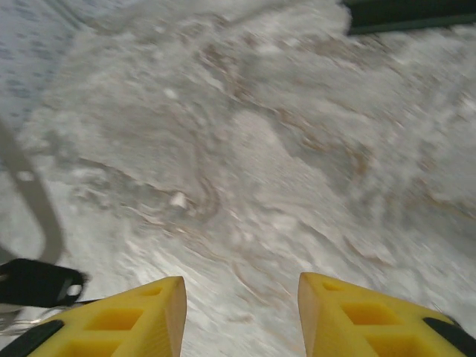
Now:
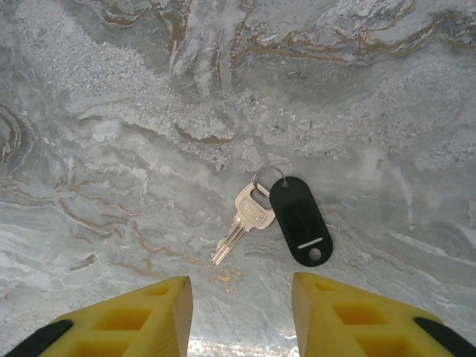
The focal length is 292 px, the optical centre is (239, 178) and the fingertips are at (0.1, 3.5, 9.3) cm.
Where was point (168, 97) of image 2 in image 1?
[343, 215]
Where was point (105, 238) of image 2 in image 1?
[263, 306]
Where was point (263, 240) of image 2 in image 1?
out of view
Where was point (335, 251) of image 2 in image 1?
out of view
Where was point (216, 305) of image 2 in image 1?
out of view
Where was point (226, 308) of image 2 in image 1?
out of view
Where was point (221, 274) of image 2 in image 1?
out of view
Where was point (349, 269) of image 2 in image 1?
out of view
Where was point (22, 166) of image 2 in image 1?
[209, 226]
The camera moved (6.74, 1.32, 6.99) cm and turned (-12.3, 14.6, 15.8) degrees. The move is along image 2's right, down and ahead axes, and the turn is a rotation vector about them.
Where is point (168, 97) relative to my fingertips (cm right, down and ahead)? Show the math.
Match in image 1: (343, 215)
Lens distortion: small
Corrected for the turn = (343, 215) rotated by (12.3, -14.6, -15.8) degrees = (263, 134)
Disparity in x = 263 - 168 = 95 px
Pixels from centre = 263 - 239 = 24 px
Depth = (focal length * move right - pixels from centre * move ahead) / disparity = (292 * 6.74 - 24 * 6.99) / 95 = (1968.08 - 167.76) / 95 = 1800.32 / 95 = 19.0 cm
Right of the camera = (x - centre x) * depth / focal length = (168 - 239) * 19.0 / 292 = -4.6 cm
Down from the camera = (y - centre y) * depth / focal length = (97 - 178) * 19.0 / 292 = -5.3 cm
From the fingertips = (right, down, depth) - fingertips = (-4.6, -5.3, 19.0) - (0.1, 3.5, 9.3) = (-4.7, -8.8, 9.7) cm
Would the fingertips close on that exact spot? no
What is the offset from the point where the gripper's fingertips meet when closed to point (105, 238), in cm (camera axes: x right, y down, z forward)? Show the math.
Match in image 1: (263, 306)
Lens distortion: small
Corrected for the turn = (263, 306) rotated by (12.3, -14.6, -15.8) degrees = (213, 237)
Disparity in x = 213 - 105 = 108 px
Pixels from centre = 213 - 239 = -26 px
Depth = (focal length * move right - pixels from centre * move ahead) / disparity = (292 * 6.74 - (-26) * 6.99) / 108 = (1968.08 - (-181.74)) / 108 = 2149.82 / 108 = 19.9 cm
Right of the camera = (x - centre x) * depth / focal length = (105 - 239) * 19.9 / 292 = -9.1 cm
Down from the camera = (y - centre y) * depth / focal length = (238 - 178) * 19.9 / 292 = 4.1 cm
From the fingertips = (right, down, depth) - fingertips = (-9.1, 4.1, 19.9) - (0.1, 3.5, 9.3) = (-9.2, 0.6, 10.6) cm
Would the fingertips close on that exact spot? no
